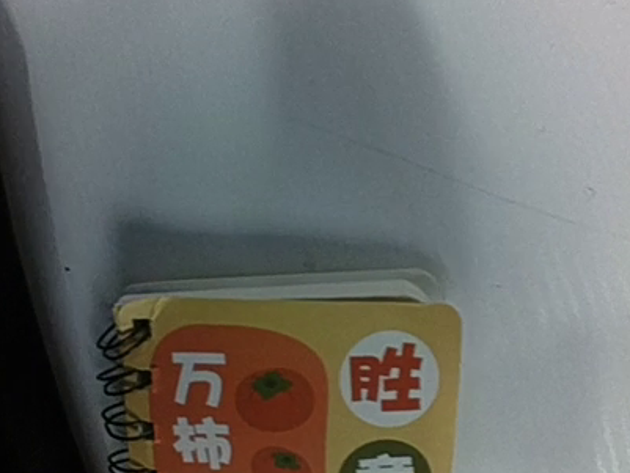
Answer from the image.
Estimate the real-world distance between the point at (371,451) and the point at (338,456). I need it in centimetres.
0.8 cm

Find the distance between the point at (98,245) and the camera. I need it in centimetres.
13.6 cm

Looking at this photo, what's the depth of the point at (371,451)? I need it in centimetres.
11.4 cm

I'd like the distance from the camera to the point at (316,368). I need it in centimetres.
11.6 cm

Less than 20 cm from the camera: is that where the point at (324,139) is?
yep

Estimate the distance between the camera and the point at (338,456). I need it in centimetres.
11.5 cm

Determine the distance from the point at (324,139) to the point at (183,96). I need it in centimetres.
3.9 cm

